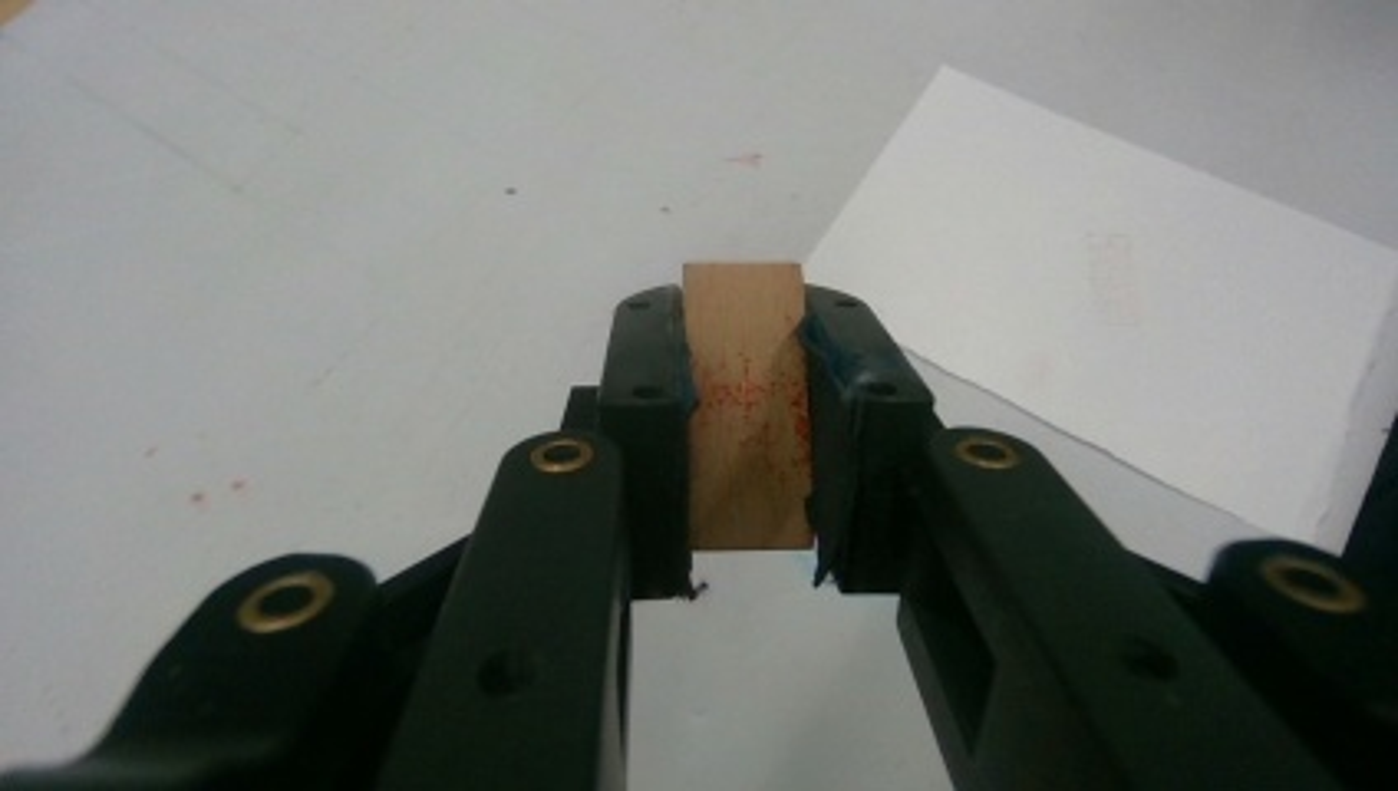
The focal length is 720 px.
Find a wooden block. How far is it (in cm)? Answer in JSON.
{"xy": [743, 298], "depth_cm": 10.4}
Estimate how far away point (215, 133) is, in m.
0.264
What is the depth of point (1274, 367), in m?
0.200
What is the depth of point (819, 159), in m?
0.238
